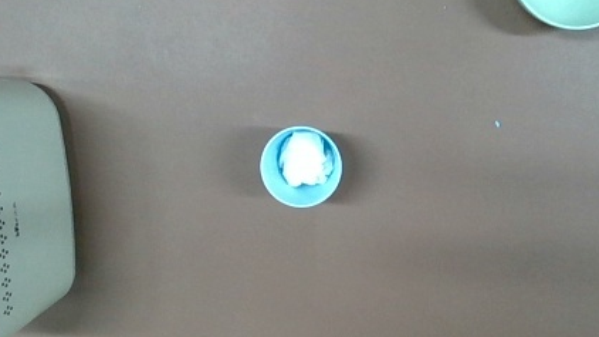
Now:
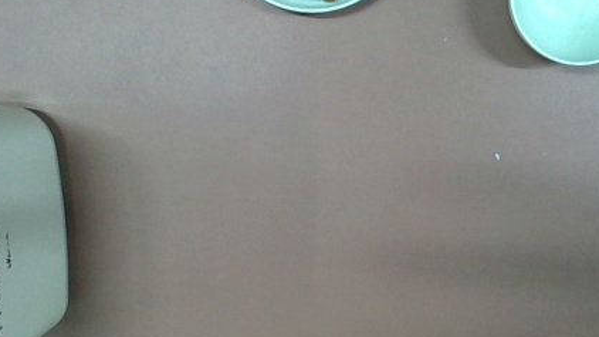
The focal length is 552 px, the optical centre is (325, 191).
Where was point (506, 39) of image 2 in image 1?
[505, 5]
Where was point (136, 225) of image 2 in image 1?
[141, 197]
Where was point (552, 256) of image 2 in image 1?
[553, 222]
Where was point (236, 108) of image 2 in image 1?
[237, 79]
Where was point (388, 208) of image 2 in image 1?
[389, 176]
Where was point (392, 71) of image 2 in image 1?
[392, 40]
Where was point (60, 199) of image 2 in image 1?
[65, 172]
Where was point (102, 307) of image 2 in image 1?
[109, 279]
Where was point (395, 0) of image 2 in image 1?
out of view
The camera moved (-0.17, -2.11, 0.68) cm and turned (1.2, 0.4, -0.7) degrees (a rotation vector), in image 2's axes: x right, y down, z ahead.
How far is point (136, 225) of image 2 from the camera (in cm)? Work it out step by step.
Same point in image 1: (141, 197)
Lens distortion: small
Corrected for the turn = (141, 197) rotated by (-1.2, -0.4, 0.7) degrees = (137, 206)
Shift in y = 206 - 225 = -19 px
Pixels from centre = 206 - 191 = 15 px
Depth = (focal length * move down - pixels from centre * move ahead) / shift = (552 * (-2.11) - 15 * 0.68) / (-19) = (-1164.72 - 10.2) / (-19) = -1174.92 / (-19) = 61.8 cm
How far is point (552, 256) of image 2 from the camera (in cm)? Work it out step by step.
Same point in image 1: (553, 222)
Lens distortion: small
Corrected for the turn = (553, 222) rotated by (-1.2, -0.4, 0.7) degrees = (548, 236)
Shift in y = 236 - 256 = -20 px
Pixels from centre = 236 - 191 = 45 px
Depth = (focal length * move down - pixels from centre * move ahead) / shift = (552 * (-2.11) - 45 * 0.68) / (-20) = (-1164.72 - 30.6) / (-20) = -1195.32 / (-20) = 59.8 cm
